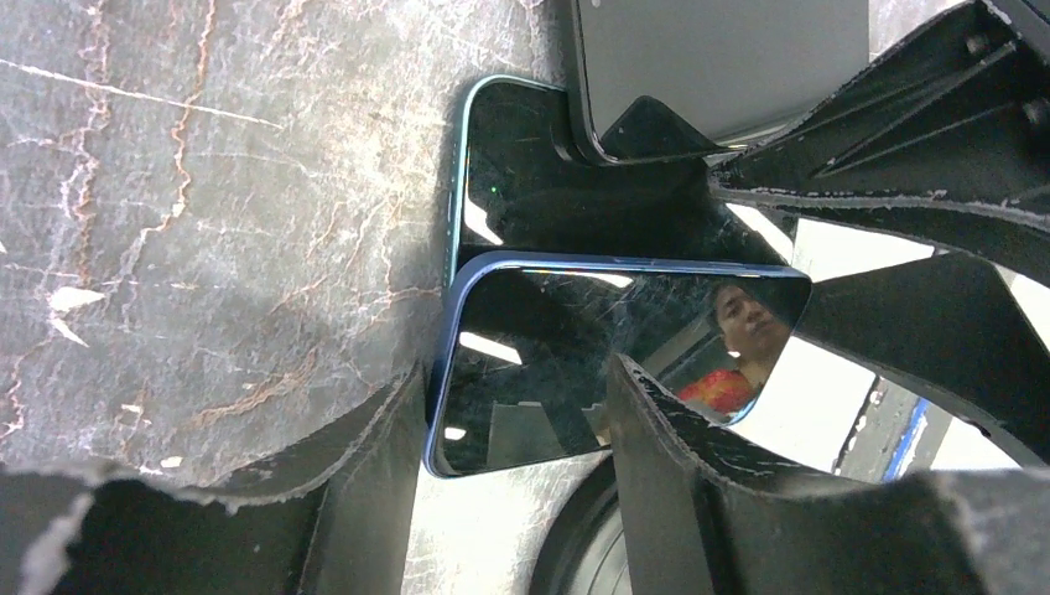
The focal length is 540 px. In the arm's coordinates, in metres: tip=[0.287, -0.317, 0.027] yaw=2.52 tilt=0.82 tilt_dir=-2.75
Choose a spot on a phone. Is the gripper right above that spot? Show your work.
Phone: pixel (694, 73)
Going straight down, the gripper lands at: (517, 360)
Gap right in the picture ≈ 0.069 m
Gap up in the picture ≈ 0.085 m
Picture right, in the arm's axes = (cos(yaw), sin(yaw)) = (cos(2.52), sin(2.52)) = (-0.813, 0.582)
Picture up, in the arm's axes = (-sin(yaw), cos(yaw)) = (-0.582, -0.813)
Move = gap right * picture right + gap up * picture up = 0.069 * (-0.813, 0.582) + 0.085 * (-0.582, -0.813) = (-0.106, -0.029) m
New position = tip + move = (0.287, -0.317) + (-0.106, -0.029) = (0.181, -0.346) m
Length of the move = sqrt((-0.106)^2 + (-0.029)^2) = 0.110 m
Lined up (within 0.02 m)? 0.110 >= 0.02, so no
